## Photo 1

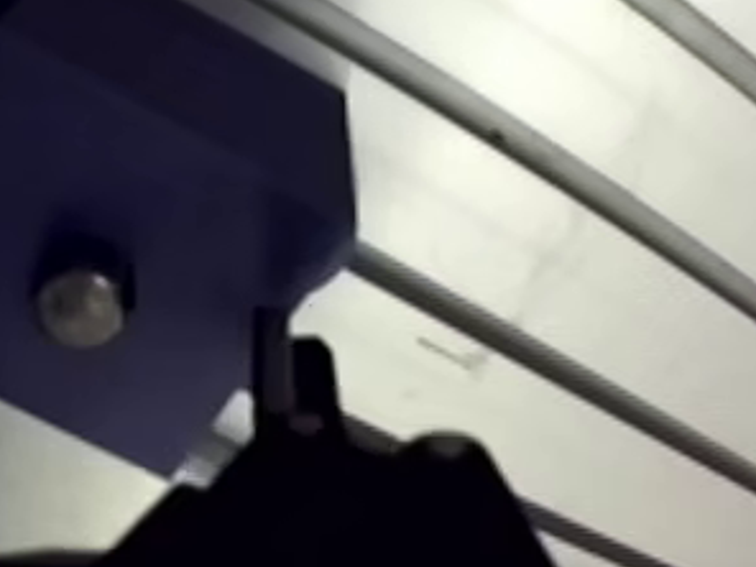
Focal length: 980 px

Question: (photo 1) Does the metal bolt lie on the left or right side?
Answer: left

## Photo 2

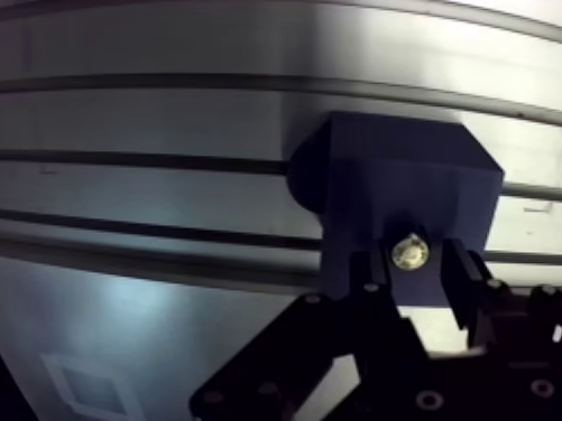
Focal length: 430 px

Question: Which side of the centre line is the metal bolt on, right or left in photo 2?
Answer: right

